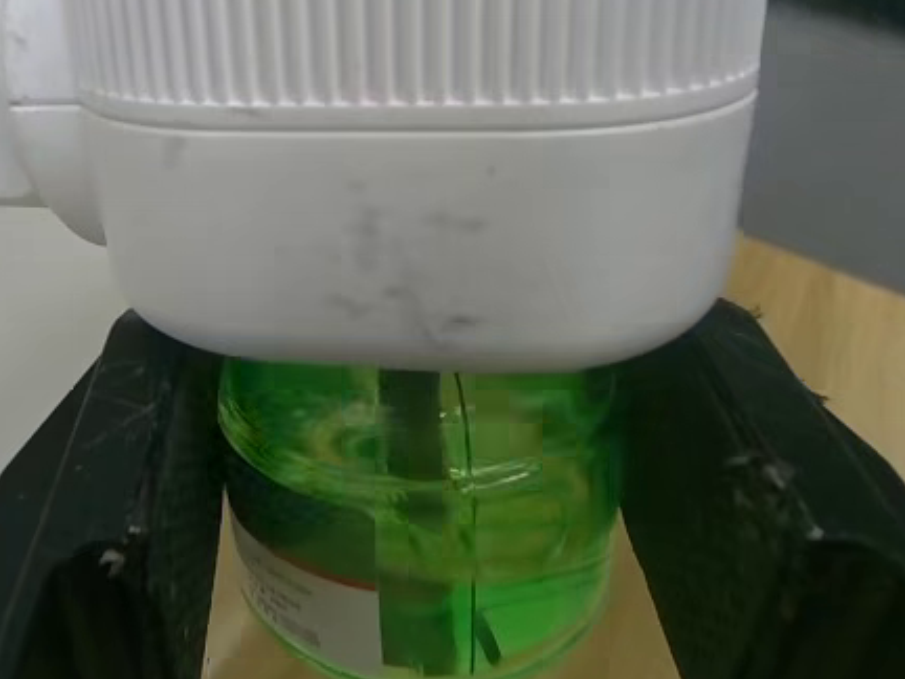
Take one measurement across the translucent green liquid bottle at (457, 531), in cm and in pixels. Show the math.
Actual size ≈ 3.8 cm
Opposite edges: (236, 526), (611, 535)
Size in the image = √((611 - 236)² + (535 - 526)²) = 375 px
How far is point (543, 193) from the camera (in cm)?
5.7
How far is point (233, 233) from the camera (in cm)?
6.1
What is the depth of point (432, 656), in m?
0.081
